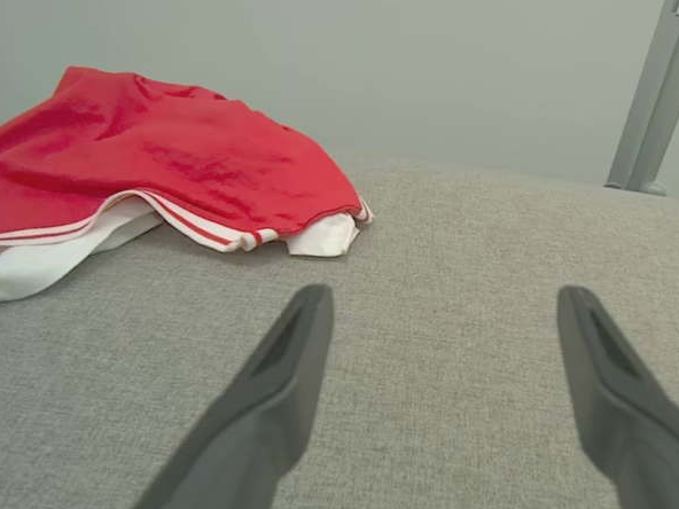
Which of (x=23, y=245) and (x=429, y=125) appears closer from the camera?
(x=23, y=245)

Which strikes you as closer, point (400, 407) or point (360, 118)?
point (400, 407)

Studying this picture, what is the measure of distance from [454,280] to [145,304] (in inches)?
5.83

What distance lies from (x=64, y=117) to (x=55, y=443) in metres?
0.20

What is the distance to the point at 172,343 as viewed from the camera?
24.8 centimetres

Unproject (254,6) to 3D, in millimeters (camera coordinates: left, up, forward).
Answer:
(89, 267, 630)

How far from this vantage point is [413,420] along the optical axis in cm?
21.4

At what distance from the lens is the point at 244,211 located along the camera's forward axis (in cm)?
30.7

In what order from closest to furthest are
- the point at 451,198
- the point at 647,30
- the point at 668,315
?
the point at 668,315
the point at 451,198
the point at 647,30

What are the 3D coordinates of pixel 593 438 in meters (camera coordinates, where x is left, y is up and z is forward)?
(-0.040, -0.029, 0.084)

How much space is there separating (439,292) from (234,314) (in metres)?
0.10

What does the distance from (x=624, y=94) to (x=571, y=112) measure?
0.06 m

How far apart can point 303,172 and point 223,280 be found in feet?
0.25

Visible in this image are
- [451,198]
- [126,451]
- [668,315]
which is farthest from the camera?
[451,198]

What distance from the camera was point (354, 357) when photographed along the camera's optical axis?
0.24 meters

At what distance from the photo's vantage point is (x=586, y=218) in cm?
35.4

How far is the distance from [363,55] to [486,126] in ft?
0.53

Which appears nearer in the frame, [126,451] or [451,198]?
[126,451]

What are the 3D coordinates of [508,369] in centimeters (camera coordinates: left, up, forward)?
(-7.4, -5.1, 23.7)

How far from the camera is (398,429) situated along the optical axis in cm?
21.2

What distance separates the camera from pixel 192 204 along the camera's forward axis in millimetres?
309

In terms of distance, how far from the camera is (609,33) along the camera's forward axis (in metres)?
0.56

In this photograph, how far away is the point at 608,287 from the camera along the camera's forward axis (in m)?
0.29
